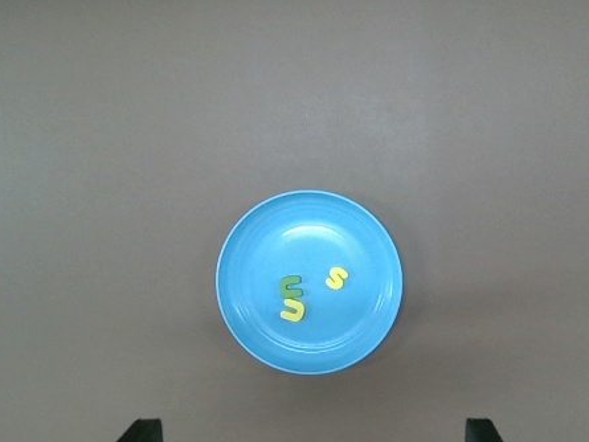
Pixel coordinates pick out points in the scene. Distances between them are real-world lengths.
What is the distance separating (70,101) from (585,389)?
0.656 metres

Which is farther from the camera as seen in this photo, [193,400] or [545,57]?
[193,400]

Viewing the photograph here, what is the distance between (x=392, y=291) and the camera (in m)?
0.538

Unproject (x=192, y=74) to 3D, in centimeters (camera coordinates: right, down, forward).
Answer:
(-11.0, -15.9, 57.7)

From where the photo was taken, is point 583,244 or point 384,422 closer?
point 583,244

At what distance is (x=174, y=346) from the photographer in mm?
593

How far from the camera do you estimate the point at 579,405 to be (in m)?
0.535

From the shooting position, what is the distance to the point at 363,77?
552mm

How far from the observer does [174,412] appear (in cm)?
59.6

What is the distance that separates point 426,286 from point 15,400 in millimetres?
492

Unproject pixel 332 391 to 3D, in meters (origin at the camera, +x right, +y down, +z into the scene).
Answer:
(0.043, 0.192, 0.571)

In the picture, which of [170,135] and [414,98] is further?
[170,135]

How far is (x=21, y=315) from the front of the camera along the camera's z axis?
61.5cm

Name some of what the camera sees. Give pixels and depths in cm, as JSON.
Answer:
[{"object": "blue plate", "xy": [318, 230], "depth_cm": 56.0}]

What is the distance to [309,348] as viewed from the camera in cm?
56.0

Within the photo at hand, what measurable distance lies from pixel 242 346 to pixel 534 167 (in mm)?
369

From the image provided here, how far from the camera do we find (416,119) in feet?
1.794

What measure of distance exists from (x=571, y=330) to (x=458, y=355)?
0.418 ft
